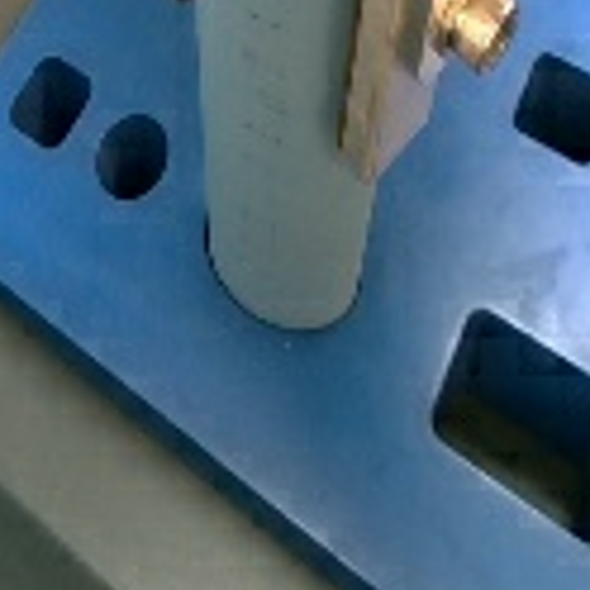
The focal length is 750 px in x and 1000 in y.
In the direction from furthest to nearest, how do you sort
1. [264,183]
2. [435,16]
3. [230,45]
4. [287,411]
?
1. [287,411]
2. [264,183]
3. [230,45]
4. [435,16]

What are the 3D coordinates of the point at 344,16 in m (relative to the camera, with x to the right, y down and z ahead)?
(0.009, -0.036, 0.128)

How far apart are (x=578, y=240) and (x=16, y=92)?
0.168 metres

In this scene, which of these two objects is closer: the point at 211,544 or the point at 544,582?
the point at 544,582

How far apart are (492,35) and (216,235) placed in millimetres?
93

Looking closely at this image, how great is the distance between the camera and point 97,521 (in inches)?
9.16

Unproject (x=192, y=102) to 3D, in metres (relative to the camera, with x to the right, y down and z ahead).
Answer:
(-0.031, -0.044, 0.221)

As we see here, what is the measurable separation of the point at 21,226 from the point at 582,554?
6.23 inches

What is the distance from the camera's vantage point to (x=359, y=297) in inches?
7.79

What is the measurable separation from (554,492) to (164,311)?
119 mm

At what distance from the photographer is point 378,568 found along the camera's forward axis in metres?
0.177

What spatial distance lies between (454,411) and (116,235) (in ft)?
0.358

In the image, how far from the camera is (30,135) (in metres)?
0.240

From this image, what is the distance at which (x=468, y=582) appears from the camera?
0.175 metres

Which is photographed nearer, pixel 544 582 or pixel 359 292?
pixel 544 582

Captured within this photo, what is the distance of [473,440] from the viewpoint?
0.762ft

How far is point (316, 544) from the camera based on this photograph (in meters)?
0.182

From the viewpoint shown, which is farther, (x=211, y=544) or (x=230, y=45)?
(x=211, y=544)

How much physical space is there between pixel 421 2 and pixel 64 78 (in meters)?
0.154

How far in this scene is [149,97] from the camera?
0.222 metres

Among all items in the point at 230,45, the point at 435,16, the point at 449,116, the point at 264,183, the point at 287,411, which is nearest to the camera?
the point at 435,16

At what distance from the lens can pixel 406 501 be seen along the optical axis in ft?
0.595

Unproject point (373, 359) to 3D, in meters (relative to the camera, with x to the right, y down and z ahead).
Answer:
(0.019, 0.012, 0.192)
